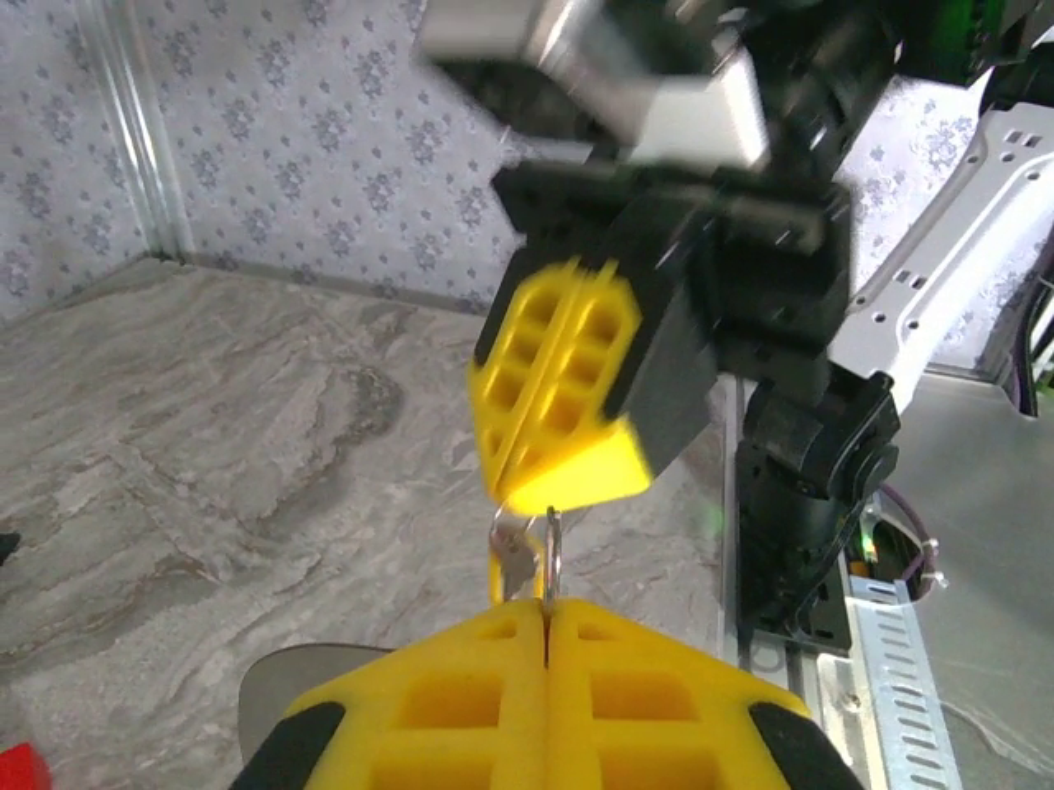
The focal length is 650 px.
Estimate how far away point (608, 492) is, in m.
0.169
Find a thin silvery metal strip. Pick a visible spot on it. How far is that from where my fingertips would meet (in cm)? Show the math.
Where the fingertips would meet: pixel (544, 639), depth ~ 9.3 cm
Thin silvery metal strip: pixel (111, 28), depth ~ 70.8 cm
Ahead = object depth - fingertip depth = 70.8 - 9.3 = 61.5 cm
Right of the fingertips ~ -47.1 cm
Down from the fingertips ~ -44.2 cm
Total distance = sqrt(ahead**2 + right**2 + down**2) = sqrt(61.5**2 + (-47.1)**2 + (-44.2)**2) = 89.2 cm
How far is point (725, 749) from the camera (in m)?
0.057
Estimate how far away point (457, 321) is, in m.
0.716
